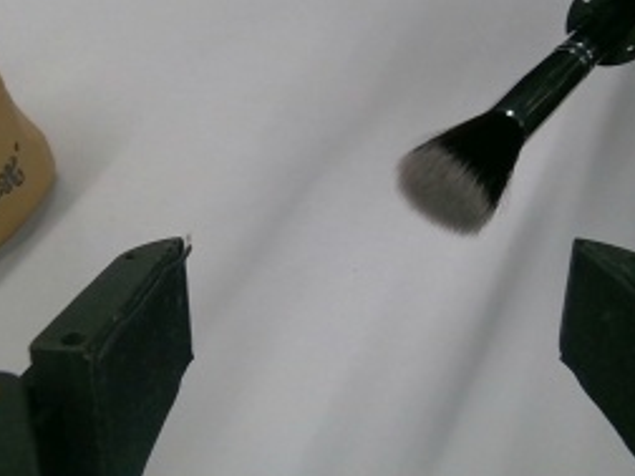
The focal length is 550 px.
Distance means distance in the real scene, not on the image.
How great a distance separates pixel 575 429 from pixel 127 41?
0.305 metres

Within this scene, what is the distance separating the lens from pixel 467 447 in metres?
0.213

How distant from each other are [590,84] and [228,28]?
21.3 cm

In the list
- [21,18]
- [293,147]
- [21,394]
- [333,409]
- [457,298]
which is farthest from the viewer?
[21,18]

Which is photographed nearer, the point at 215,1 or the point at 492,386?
the point at 492,386

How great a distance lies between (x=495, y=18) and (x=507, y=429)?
9.70 inches

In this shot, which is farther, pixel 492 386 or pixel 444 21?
pixel 444 21

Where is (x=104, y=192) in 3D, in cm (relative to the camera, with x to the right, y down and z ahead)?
(-10.3, -2.2, 26.6)

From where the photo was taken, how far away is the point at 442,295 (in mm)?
245

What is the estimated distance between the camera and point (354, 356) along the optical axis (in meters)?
0.230

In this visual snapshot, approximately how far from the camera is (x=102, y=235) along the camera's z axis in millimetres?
255

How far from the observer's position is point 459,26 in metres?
0.333

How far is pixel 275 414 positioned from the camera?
0.217 metres

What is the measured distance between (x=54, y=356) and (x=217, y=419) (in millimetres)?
162

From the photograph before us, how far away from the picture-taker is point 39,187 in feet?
0.820

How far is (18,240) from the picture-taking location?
0.827ft

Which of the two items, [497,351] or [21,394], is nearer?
[21,394]

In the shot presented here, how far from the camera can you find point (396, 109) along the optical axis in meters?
0.299

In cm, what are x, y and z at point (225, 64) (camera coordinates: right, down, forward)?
(-5.2, -9.9, 31.1)

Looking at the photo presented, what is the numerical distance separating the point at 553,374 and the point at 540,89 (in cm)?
13.5

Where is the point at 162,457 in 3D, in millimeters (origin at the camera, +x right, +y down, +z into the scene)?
(-59, 84, 208)

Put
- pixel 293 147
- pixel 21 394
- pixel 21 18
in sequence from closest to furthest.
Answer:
pixel 21 394 < pixel 293 147 < pixel 21 18

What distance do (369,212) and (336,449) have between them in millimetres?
110
